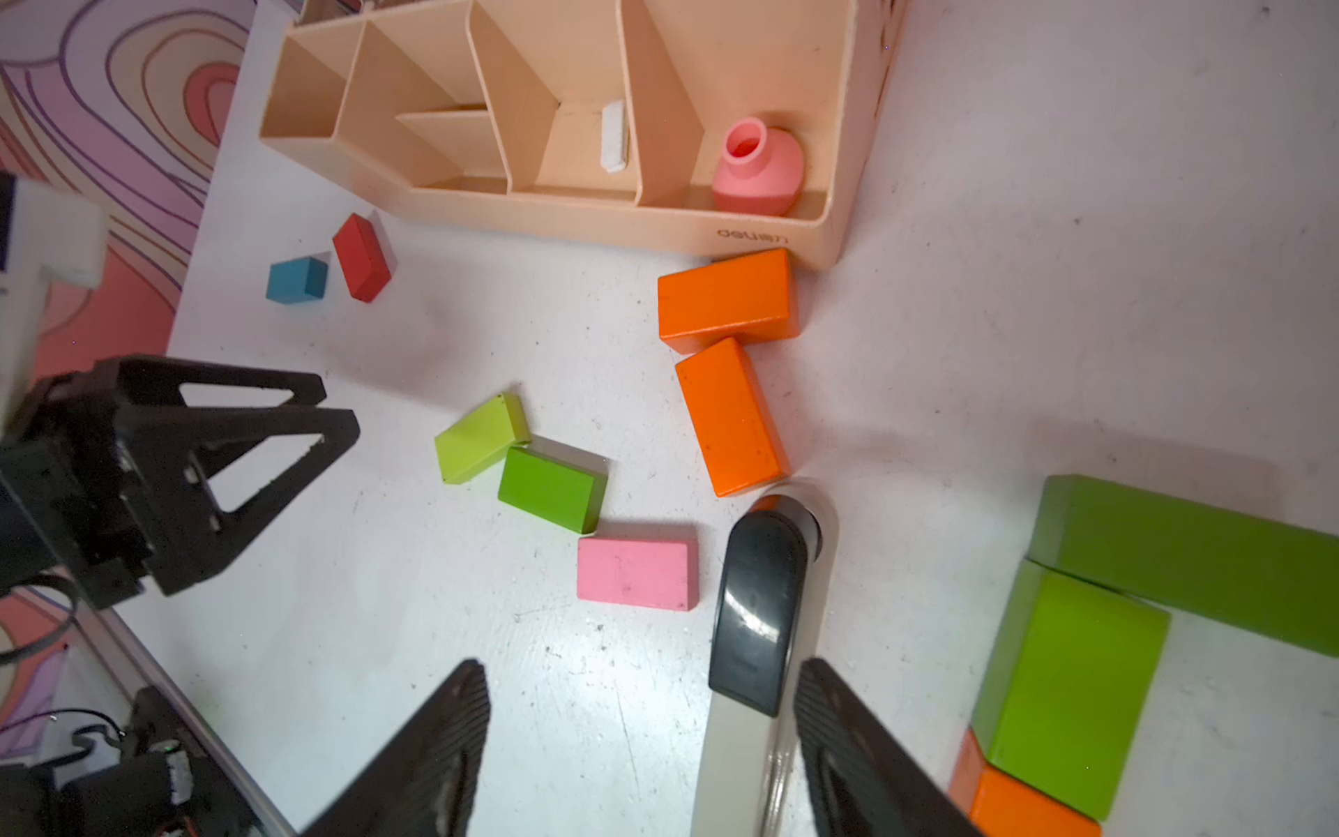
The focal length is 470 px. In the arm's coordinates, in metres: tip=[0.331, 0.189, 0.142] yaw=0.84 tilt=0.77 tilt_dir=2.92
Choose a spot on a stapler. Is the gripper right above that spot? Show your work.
Stapler: pixel (761, 607)
Where the gripper would land: (743, 615)
Gap right in the picture ≈ 0.007 m
Gap up in the picture ≈ 0.003 m
Picture right, in the arm's axes = (cos(yaw), sin(yaw)) = (cos(0.84), sin(0.84)) = (0.667, 0.745)
Picture up, in the arm's axes = (-sin(yaw), cos(yaw)) = (-0.745, 0.667)
Move = gap right · picture right + gap up · picture up = 0.007 · (0.667, 0.745) + 0.003 · (-0.745, 0.667) = (0.002, 0.007) m
Goal = tip + move = (0.331, 0.189) + (0.002, 0.007) = (0.333, 0.196) m
Distance to move = √(0.002² + 0.007²) = 0.007 m
Lined up (within 0.02 m)? 0.007 < 0.02, so yes
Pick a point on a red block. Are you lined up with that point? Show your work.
Red block: pixel (360, 257)
Where the gripper would land: (743, 615)
Gap right in the picture ≈ -0.295 m
Gap up in the picture ≈ 0.206 m
Picture right, in the arm's axes = (cos(yaw), sin(yaw)) = (cos(0.84), sin(0.84)) = (0.667, 0.745)
Picture up, in the arm's axes = (-sin(yaw), cos(yaw)) = (-0.745, 0.667)
Move = gap right · picture right + gap up · picture up = -0.295 · (0.667, 0.745) + 0.206 · (-0.745, 0.667) = (-0.350, -0.082) m
Goal = tip + move = (0.331, 0.189) + (-0.350, -0.082) = (-0.019, 0.107) m
Distance to move = √((-0.350)² + (-0.082)²) = 0.359 m
Lined up (within 0.02 m)? 0.359 ≥ 0.02, so no
